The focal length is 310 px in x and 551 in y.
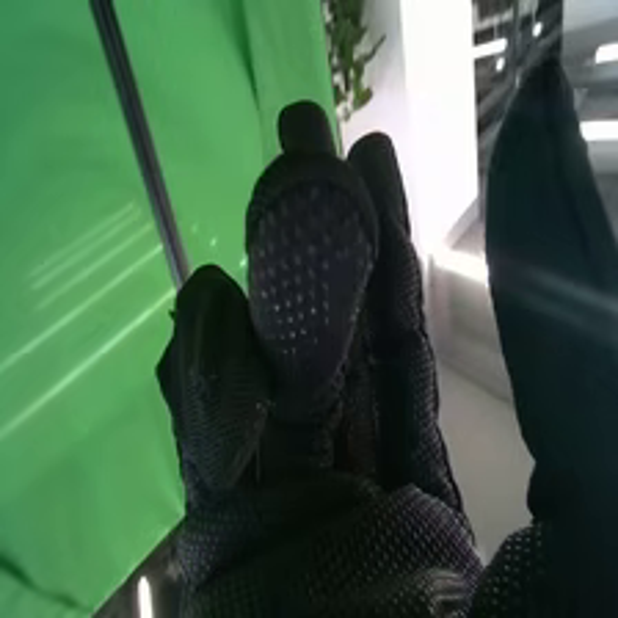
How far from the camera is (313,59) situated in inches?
52.33

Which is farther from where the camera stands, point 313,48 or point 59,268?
point 313,48

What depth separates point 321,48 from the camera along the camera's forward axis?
1.35 metres

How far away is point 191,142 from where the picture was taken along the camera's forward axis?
1097 millimetres

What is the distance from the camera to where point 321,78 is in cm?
136.9

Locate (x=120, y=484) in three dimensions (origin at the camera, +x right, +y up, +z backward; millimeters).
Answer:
(-667, -347, -1074)

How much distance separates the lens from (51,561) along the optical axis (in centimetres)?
97.0

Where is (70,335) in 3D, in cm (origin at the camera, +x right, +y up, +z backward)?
(-75.4, -5.0, -96.4)

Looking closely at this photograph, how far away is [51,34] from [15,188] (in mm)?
262

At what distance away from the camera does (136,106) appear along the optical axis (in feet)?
1.01

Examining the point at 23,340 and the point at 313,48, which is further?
the point at 313,48

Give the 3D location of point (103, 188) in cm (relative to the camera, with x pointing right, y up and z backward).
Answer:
(-65.7, 20.9, -97.5)

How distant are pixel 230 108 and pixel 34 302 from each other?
703 millimetres

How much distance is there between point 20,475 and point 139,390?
33.0 cm

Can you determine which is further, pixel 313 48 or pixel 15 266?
pixel 313 48

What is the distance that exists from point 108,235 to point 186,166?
0.28 meters

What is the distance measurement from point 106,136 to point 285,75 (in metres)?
0.66

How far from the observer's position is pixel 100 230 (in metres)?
0.98

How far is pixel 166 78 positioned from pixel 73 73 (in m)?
0.26

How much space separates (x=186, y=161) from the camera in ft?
3.59

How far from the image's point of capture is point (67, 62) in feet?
2.93
